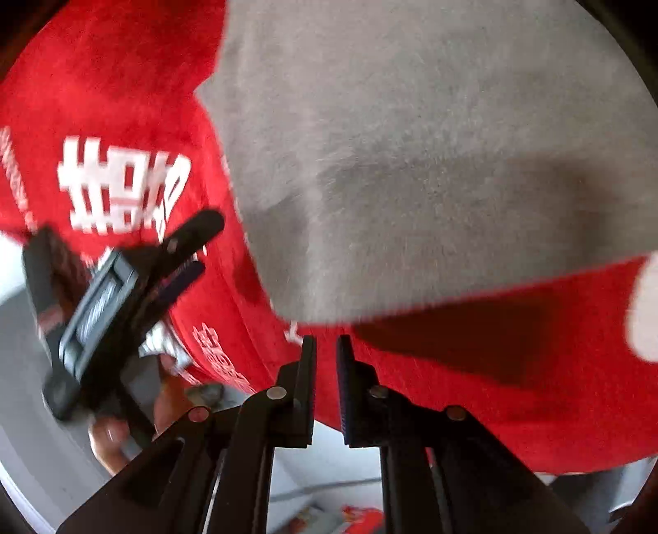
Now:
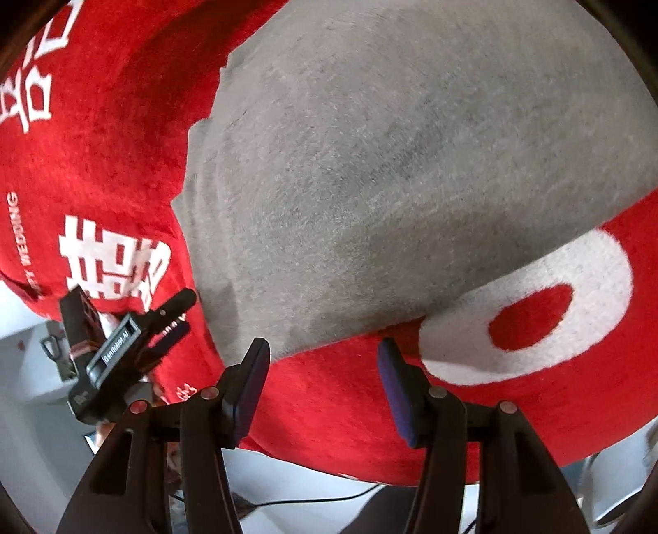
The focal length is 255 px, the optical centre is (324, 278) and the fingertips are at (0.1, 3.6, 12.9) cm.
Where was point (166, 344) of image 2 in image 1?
[174, 290]
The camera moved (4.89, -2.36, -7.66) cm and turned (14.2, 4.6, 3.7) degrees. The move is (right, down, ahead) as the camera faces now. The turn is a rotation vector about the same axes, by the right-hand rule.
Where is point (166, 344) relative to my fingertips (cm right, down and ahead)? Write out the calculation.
Same point in image 1: (174, 290)
Lens distortion: too large to triangulate
Depth: about 23.6 cm
Right of the camera: about -17.5 cm
Down from the camera: about 7.3 cm
From the fingertips = (right, down, depth) - fingertips = (-17.5, 7.3, 23.6) - (0.1, 3.6, 12.9) = (-17.6, 3.7, 10.7) cm
Between the fingers? no
